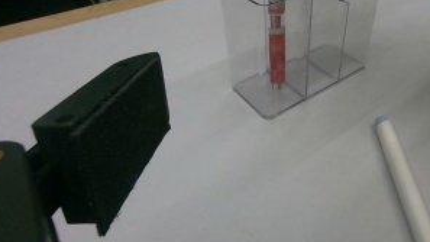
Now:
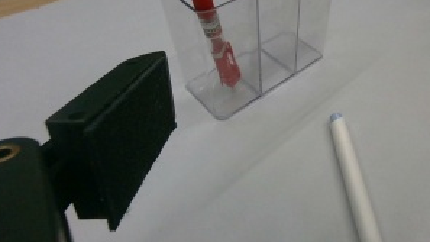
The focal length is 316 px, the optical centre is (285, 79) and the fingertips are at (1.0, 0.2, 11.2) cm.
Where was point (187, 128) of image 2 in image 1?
[233, 125]
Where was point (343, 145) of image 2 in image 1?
[391, 146]
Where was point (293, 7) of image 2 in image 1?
[341, 13]
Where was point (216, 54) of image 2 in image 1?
[274, 50]
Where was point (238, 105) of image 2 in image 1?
[283, 106]
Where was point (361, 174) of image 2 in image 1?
[411, 173]
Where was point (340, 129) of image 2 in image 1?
[387, 131]
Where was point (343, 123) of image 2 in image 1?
[390, 126]
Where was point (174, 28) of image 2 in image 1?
[230, 28]
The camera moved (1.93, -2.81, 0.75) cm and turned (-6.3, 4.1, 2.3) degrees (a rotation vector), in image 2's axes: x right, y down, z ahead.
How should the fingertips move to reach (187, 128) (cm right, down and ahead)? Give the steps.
Match in image 1: (233, 125)
Lens distortion: small
Corrected for the turn = (233, 125) rotated by (6.3, -4.1, -2.3) degrees = (211, 93)
Disparity in y = 93 − 128 = -35 px
Pixels from centre = 93 − 79 = 14 px
Depth = (focal length × move down − pixels from centre × move ahead) / disparity = (316 × (-2.81) − 14 × 0.75) / (-35) = (-887.96 − 10.5) / (-35) = -898.46 / (-35) = 25.7 cm
Right of the camera = (x − centre x) × depth / focal length = (187 − 285) × 25.7 / 316 = -8.0 cm
Down from the camera = (y − centre y) × depth / focal length = (128 − 79) × 25.7 / 316 = 4.0 cm
Offset = (right, down, depth) − fingertips = (-8.0, 4.0, 25.7) − (1.0, 0.2, 11.2) = (-9.0, 3.8, 14.5) cm
Between the fingers? no
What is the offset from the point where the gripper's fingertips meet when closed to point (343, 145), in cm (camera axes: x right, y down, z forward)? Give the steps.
Match in image 1: (391, 146)
Lens distortion: small
Corrected for the turn = (391, 146) rotated by (6.3, -4.1, -2.3) degrees = (367, 106)
Disparity in y = 106 − 145 = -39 px
Pixels from centre = 106 − 79 = 27 px
Depth = (focal length × move down − pixels from centre × move ahead) / disparity = (316 × (-2.81) − 27 × 0.75) / (-39) = (-887.96 − 20.25) / (-39) = -908.21 / (-39) = 23.3 cm
Right of the camera = (x − centre x) × depth / focal length = (343 − 285) × 23.3 / 316 = 4.3 cm
Down from the camera = (y − centre y) × depth / focal length = (145 − 79) × 23.3 / 316 = 4.9 cm
Offset = (right, down, depth) − fingertips = (4.3, 4.9, 23.3) − (1.0, 0.2, 11.2) = (3.3, 4.7, 12.1) cm
Between the fingers? no
